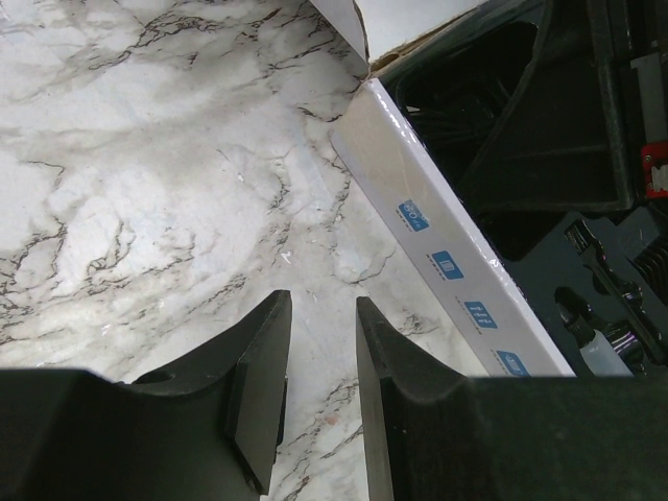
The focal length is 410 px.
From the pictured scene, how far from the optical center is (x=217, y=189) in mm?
203

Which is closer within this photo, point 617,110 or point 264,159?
point 617,110

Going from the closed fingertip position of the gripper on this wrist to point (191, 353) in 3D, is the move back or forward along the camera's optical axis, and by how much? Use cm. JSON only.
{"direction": "back", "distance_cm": 5.8}

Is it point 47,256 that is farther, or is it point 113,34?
point 113,34

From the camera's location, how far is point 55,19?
193 millimetres

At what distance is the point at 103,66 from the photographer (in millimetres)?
196

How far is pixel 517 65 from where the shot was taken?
0.211 m

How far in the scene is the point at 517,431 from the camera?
0.030 m

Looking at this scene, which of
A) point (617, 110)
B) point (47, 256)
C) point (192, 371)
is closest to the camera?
point (192, 371)

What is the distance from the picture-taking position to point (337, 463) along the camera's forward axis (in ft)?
0.655

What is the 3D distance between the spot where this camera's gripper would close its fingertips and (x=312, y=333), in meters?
0.060

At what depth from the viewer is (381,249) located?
223 millimetres

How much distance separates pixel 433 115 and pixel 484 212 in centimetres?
5.6

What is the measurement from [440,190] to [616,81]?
2.68 inches

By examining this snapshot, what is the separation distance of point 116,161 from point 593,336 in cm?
24.2

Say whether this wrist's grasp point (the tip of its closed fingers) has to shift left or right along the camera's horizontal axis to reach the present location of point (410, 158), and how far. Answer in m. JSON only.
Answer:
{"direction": "right", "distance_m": 0.037}

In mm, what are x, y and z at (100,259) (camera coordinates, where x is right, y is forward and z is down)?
(-107, 184, 2)

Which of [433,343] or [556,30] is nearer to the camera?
[556,30]

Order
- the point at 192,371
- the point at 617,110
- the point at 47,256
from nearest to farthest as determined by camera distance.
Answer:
the point at 192,371, the point at 617,110, the point at 47,256

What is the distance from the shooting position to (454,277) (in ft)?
0.656

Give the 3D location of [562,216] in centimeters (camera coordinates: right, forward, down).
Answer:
(10.9, 19.7, -1.9)

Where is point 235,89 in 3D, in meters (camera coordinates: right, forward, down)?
(-0.053, 0.213, -0.087)

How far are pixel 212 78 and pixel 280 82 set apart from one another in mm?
35

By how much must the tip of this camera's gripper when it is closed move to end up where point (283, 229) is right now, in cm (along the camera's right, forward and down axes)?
(-2.1, 6.0, -3.2)

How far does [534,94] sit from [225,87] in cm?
14.7

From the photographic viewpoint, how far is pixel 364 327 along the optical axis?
0.111 metres

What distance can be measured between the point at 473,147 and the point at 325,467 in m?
0.176
